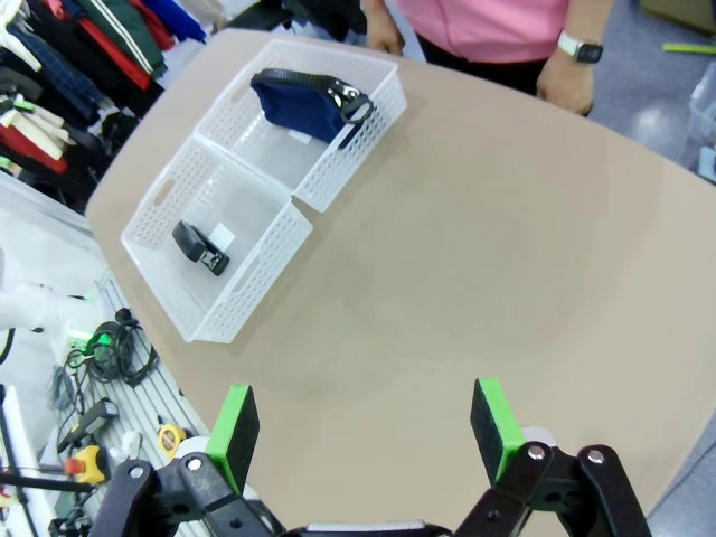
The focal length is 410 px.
As for the surface at x=119, y=517 and the surface at x=539, y=335, the farther away is the surface at x=539, y=335.
Of the surface at x=621, y=459 and the surface at x=356, y=141, the more distant from the viewpoint is the surface at x=356, y=141.
The picture puts the surface at x=93, y=85 at a depth of one hundred forty-one centimetres.
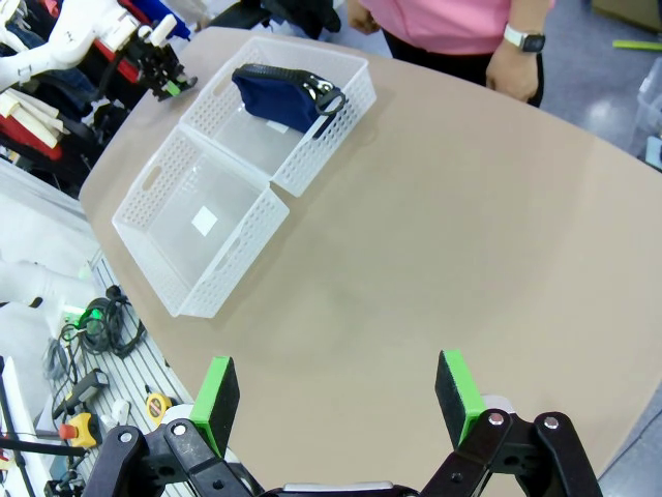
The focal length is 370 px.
As for the surface at x=250, y=279 and the surface at x=171, y=204, the farther away is the surface at x=171, y=204.
Of the surface at x=193, y=55 and the surface at x=400, y=12, the more distant from the viewpoint is the surface at x=193, y=55.
The picture puts the surface at x=68, y=64 at a depth of fifty-six centimetres.
